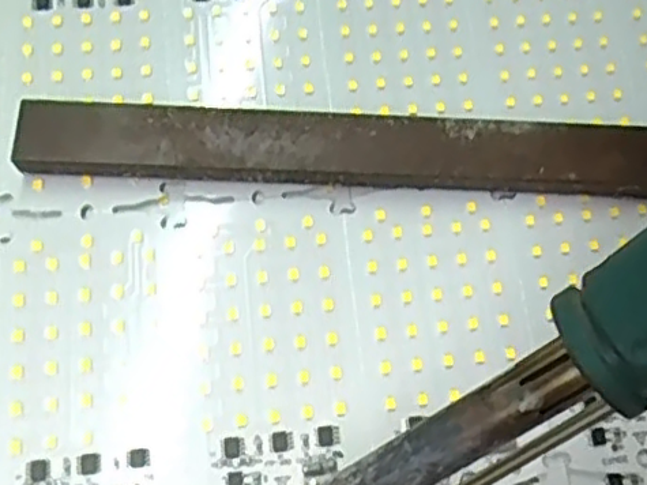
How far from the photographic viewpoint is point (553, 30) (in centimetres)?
25.8

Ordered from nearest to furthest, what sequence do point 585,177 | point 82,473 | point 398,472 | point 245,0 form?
1. point 398,472
2. point 82,473
3. point 585,177
4. point 245,0

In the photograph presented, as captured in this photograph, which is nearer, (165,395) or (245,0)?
(165,395)

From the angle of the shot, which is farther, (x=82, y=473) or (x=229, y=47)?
(x=229, y=47)

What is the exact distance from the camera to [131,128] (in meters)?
0.23

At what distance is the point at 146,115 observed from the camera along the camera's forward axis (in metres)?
0.23

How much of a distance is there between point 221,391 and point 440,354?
62mm

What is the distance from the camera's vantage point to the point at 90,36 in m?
0.25

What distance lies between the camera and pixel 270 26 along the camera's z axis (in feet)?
0.83

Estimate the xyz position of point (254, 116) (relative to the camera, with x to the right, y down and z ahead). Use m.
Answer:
(-0.021, -0.037, 0.233)

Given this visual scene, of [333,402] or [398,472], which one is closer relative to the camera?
[398,472]

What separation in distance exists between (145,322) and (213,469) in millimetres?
45

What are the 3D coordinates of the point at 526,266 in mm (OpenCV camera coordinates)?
(61, 7, 231)

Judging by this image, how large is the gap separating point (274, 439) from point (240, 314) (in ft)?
0.12

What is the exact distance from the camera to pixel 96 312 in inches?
8.75

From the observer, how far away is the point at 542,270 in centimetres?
23.0

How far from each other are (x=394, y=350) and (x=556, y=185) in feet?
0.23

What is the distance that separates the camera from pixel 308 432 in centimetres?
21.3

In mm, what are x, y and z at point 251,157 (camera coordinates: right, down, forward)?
(-21, -25, 228)

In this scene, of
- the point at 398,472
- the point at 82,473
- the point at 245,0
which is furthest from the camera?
the point at 245,0

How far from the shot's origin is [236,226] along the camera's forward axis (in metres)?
0.23

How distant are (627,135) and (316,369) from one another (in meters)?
0.12
